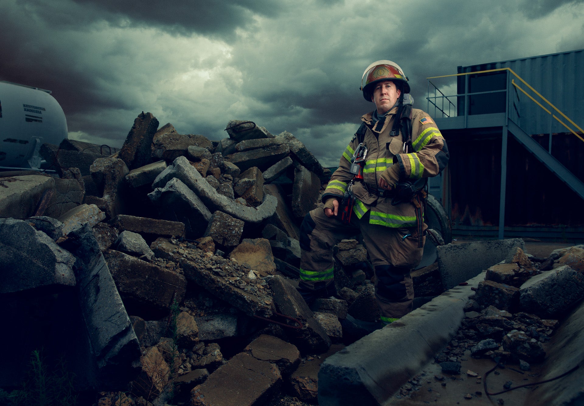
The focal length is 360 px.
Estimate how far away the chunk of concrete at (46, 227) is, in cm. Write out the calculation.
Endpoints: (30, 216), (62, 236)
True span ≈ 31.8 cm
Apparent span = √((62 − 30)² + (236 − 216)²) = 38 px
Distance from the camera = focal length × true span ÷ apparent span = 360 × 31.8 ÷ 38 = 301.3 cm
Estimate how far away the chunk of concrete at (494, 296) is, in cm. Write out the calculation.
Endpoints: (476, 291), (519, 301)
True span ≈ 32.8 cm
Apparent span = √((519 − 476)² + (301 − 291)²) = 44 px
Distance from the camera = focal length × true span ÷ apparent span = 360 × 32.8 ÷ 44 = 268.4 cm
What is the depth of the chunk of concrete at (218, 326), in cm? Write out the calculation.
Endpoints: (198, 329), (237, 324)
True span ≈ 34.7 cm
Apparent span = √((237 − 198)² + (329 − 324)²) = 39 px
Distance from the camera = focal length × true span ÷ apparent span = 360 × 34.7 ÷ 39 = 320.3 cm
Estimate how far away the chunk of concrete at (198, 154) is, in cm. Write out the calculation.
Endpoints: (187, 152), (211, 154)
True span ≈ 37.2 cm
Apparent span = √((211 − 187)² + (154 − 152)²) = 24 px
Distance from the camera = focal length × true span ÷ apparent span = 360 × 37.2 ÷ 24 = 558.0 cm
